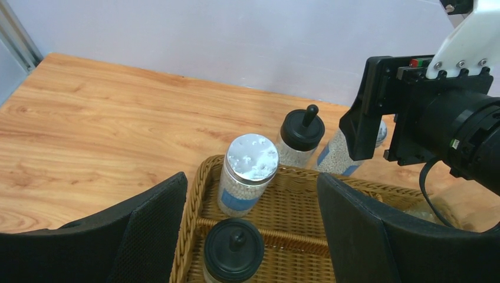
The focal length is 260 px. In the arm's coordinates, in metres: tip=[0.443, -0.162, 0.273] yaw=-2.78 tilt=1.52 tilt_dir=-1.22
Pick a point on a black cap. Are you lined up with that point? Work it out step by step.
Black cap: at (233, 250)
Going straight down, the gripper lands at: (234, 238)
Offset right in the picture ≈ 0.001 m
Offset up in the picture ≈ -0.008 m
Picture right, in the arm's axes = (cos(yaw), sin(yaw)) = (cos(-2.78), sin(-2.78)) = (-0.935, -0.354)
Picture up, in the arm's axes = (-sin(yaw), cos(yaw)) = (0.354, -0.935)
Move = offset right × picture right + offset up × picture up = 0.001 × (-0.935, -0.354) + (-0.008) × (0.354, -0.935) = (-0.004, 0.007) m
New position = tip + move = (0.443, -0.162) + (-0.004, 0.007) = (0.439, -0.155) m
Distance to move = √((-0.004)² + 0.007²) = 0.008 m
Lined up (within 0.02 m)? 0.008 < 0.02, so yes
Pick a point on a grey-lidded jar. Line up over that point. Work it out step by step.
Grey-lidded jar: at (250, 158)
Going straight down, the gripper lands at: (234, 238)
Offset right in the picture ≈ 0.010 m
Offset up in the picture ≈ 0.073 m
Picture right, in the arm's axes = (cos(yaw), sin(yaw)) = (cos(-2.78), sin(-2.78)) = (-0.935, -0.354)
Picture up, in the arm's axes = (-sin(yaw), cos(yaw)) = (0.354, -0.935)
Move = offset right × picture right + offset up × picture up = 0.010 × (-0.935, -0.354) + 0.073 × (0.354, -0.935) = (0.016, -0.072) m
New position = tip + move = (0.443, -0.162) + (0.016, -0.072) = (0.459, -0.234) m
Distance to move = √(0.016² + (-0.072)²) = 0.074 m
Lined up to begin with (within 0.02 m)? 0.074 ≥ 0.02, so no
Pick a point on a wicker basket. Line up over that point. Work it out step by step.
Wicker basket: at (285, 215)
Going straight down, the gripper lands at: (234, 238)
Offset right in the picture ≈ 0.087 m
Offset up in the picture ≈ 0.076 m
Picture right, in the arm's axes = (cos(yaw), sin(yaw)) = (cos(-2.78), sin(-2.78)) = (-0.935, -0.354)
Picture up, in the arm's axes = (-sin(yaw), cos(yaw)) = (0.354, -0.935)
Move = offset right × picture right + offset up × picture up = 0.087 × (-0.935, -0.354) + 0.076 × (0.354, -0.935) = (-0.054, -0.102) m
New position = tip + move = (0.443, -0.162) + (-0.054, -0.102) = (0.389, -0.264) m
Distance to move = √((-0.054)² + (-0.102)²) = 0.115 m
Lined up to begin with (within 0.02 m)? 0.115 ≥ 0.02, so no
